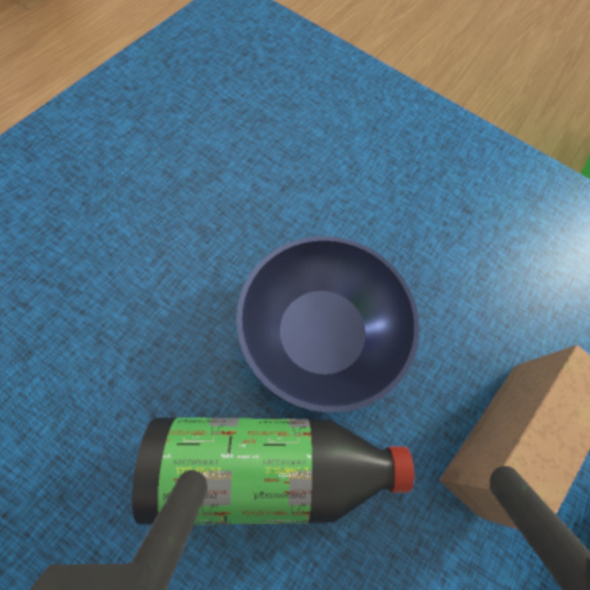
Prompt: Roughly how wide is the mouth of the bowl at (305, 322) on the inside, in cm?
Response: 13.5 centimeters

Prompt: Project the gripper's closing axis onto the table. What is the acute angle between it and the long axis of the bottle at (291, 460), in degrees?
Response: 1 degree

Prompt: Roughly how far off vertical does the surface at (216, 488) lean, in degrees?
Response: 73 degrees

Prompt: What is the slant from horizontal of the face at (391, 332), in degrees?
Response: 49 degrees

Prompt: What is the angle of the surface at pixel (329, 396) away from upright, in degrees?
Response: 36 degrees

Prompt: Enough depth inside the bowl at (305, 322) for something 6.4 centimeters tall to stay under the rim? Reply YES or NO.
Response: NO

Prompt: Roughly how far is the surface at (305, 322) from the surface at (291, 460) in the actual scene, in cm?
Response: 12.4 centimeters

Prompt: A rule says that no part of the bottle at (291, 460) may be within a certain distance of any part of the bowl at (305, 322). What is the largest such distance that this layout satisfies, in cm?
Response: 0.6 centimeters

